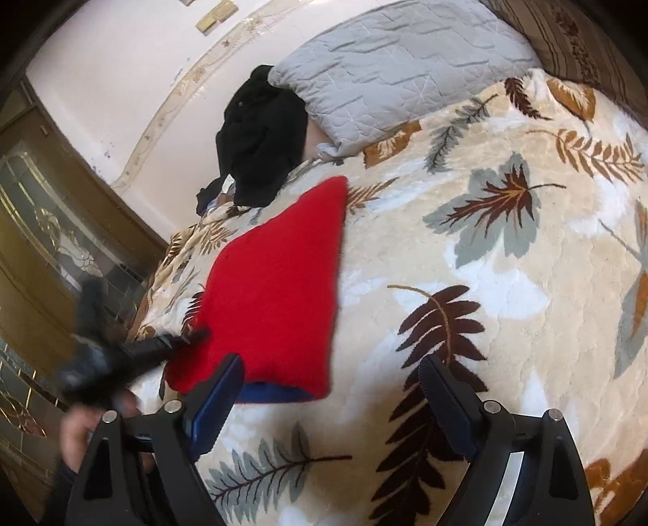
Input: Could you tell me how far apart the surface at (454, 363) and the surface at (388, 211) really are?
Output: Best guess: 0.192 metres.
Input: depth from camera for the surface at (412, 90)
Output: 0.323 metres or so.
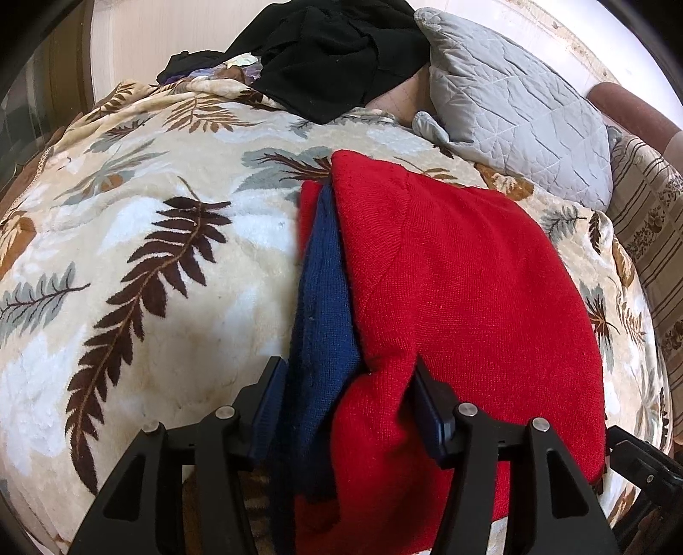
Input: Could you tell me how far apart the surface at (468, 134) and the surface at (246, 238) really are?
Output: Best guess: 0.356 metres.
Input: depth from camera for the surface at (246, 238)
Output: 0.168 metres or so.
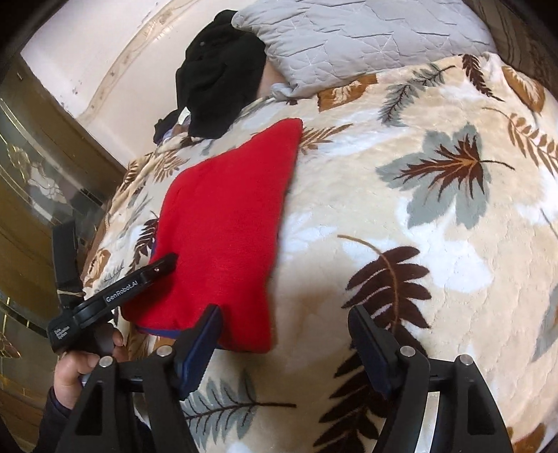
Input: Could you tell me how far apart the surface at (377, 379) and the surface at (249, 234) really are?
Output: Best guess: 0.146 metres.
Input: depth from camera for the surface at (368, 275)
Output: 0.145 metres or so.
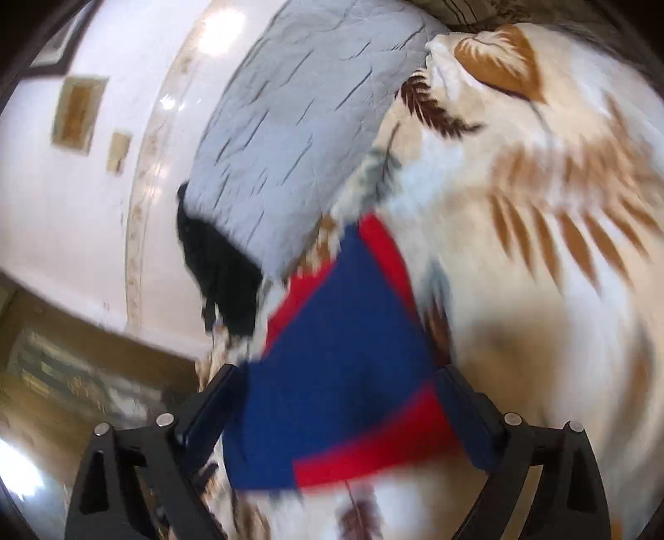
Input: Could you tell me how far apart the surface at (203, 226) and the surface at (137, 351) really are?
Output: Best guess: 0.993 metres.
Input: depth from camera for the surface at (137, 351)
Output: 1.107 metres or so.
